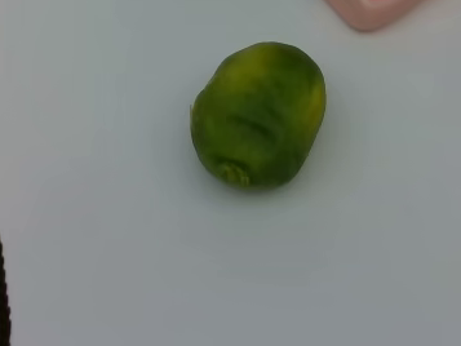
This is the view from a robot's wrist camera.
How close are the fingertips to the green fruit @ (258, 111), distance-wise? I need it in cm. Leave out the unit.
23.4
